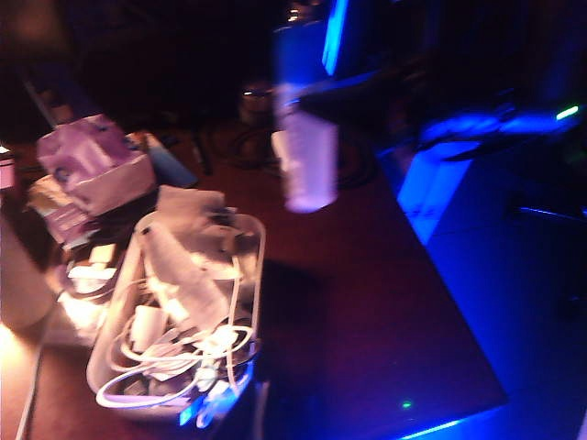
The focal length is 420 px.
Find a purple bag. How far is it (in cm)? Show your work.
Position in the image: (98, 167)
Endpoints: (64, 125), (129, 201)
Apparent size = sqrt((129 - 64)^2 + (201 - 125)^2) = 100 px
Real size ≈ 13.9 cm
Depth = focal length * real size / apparent size = 420 * 13.9 / 100 = 58.4 cm
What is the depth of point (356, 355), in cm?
50.2
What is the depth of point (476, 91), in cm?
29.0
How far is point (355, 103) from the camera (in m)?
0.305
